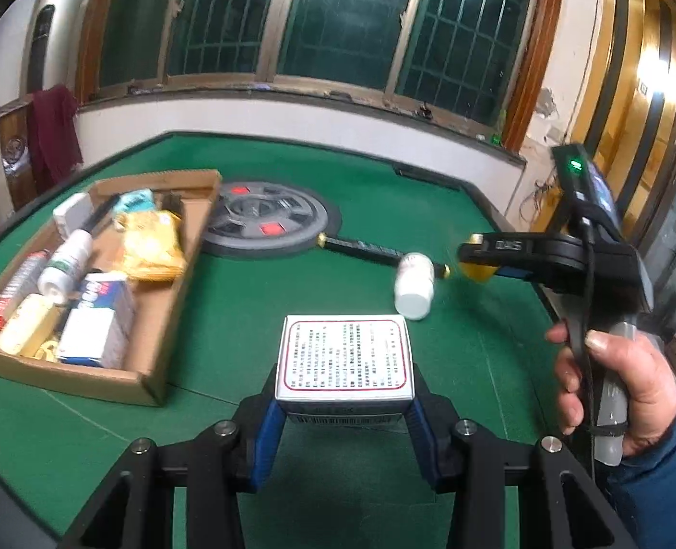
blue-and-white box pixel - (99, 326)
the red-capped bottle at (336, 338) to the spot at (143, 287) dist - red-capped bottle not visible
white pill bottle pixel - (413, 285)
